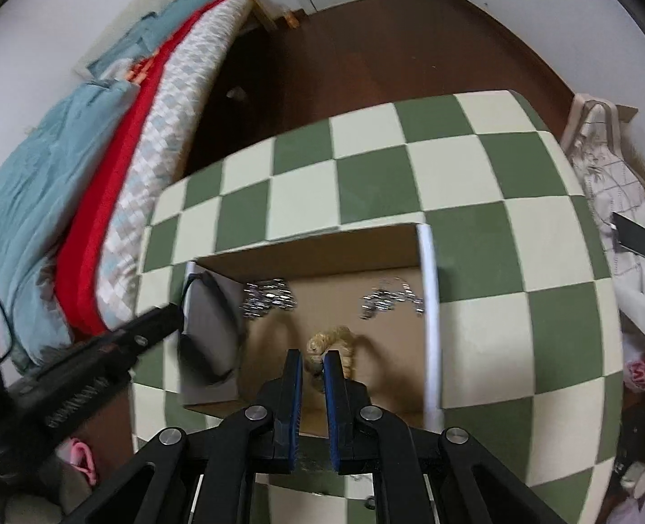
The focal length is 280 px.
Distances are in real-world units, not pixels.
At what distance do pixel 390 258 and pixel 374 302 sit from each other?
0.04m

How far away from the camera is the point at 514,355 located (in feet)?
0.52

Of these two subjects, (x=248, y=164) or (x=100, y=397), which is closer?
(x=100, y=397)

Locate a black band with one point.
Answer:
(206, 323)

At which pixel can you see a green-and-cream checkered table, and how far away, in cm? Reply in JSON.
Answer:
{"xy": [472, 170], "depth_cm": 21.5}

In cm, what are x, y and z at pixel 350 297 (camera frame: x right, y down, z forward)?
(2.3, 2.8, 22.0)

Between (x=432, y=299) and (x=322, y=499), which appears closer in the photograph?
(x=432, y=299)

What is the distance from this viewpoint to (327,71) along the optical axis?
40.11 inches

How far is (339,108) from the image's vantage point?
903mm

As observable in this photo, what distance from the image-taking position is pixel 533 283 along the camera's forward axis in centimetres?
16.9

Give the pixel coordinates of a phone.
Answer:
[634,242]

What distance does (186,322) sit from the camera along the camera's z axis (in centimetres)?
18.9

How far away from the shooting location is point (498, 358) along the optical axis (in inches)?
6.44

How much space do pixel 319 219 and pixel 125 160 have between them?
1.586 ft

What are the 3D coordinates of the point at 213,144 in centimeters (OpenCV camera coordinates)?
(-48.2, -53.9, 111.5)

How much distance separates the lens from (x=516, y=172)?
0.20 meters

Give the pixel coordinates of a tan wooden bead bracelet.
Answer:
(337,342)

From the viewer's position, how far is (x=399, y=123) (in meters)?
0.26

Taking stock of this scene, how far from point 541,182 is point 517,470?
0.24 meters

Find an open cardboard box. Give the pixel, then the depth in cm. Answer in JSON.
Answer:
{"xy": [314, 247], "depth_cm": 18.3}

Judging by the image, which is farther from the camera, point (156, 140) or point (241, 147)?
point (241, 147)

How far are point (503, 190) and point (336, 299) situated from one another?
175 millimetres
